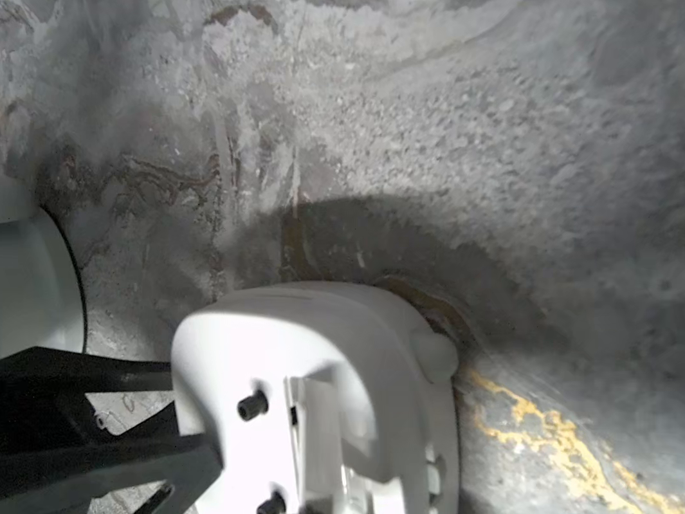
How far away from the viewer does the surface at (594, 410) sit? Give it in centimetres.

10.6

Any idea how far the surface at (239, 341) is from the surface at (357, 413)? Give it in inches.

1.6

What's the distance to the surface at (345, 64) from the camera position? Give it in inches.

5.3

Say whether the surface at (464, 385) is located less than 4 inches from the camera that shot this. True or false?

false

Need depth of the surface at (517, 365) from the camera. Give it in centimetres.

11.5

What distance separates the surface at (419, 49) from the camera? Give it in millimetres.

120

